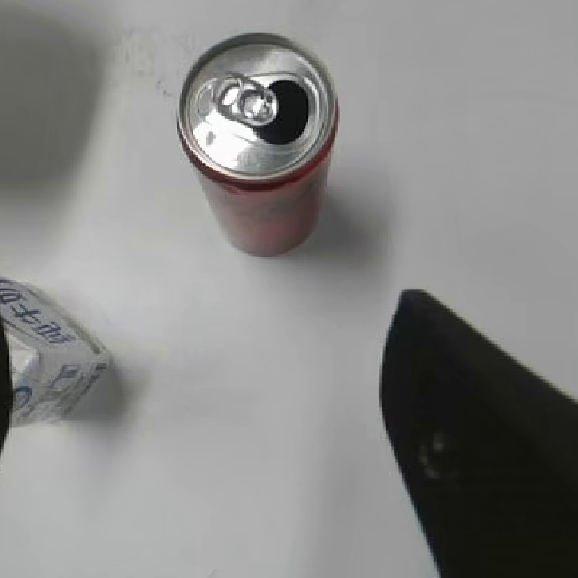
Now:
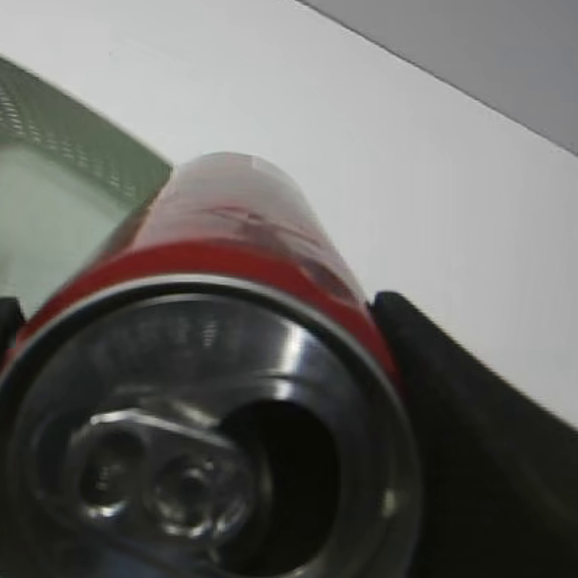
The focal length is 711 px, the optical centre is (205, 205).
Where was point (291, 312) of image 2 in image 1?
moved
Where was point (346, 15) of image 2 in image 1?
out of view
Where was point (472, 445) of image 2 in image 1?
on the gripper
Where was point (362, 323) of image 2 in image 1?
on the gripper
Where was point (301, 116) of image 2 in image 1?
out of view
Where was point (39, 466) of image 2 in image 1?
moved
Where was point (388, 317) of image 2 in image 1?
on the gripper
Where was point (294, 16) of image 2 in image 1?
out of view
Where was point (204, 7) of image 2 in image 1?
out of view
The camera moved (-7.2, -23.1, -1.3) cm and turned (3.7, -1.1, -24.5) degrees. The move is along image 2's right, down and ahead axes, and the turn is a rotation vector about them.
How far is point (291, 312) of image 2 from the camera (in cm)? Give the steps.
Match in image 1: it moved, so can't triangulate
Estimated depth ≈ 8.2 cm
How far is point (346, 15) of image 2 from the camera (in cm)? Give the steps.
Match in image 1: out of view, so can't triangulate
Estimated depth ≈ 51.8 cm
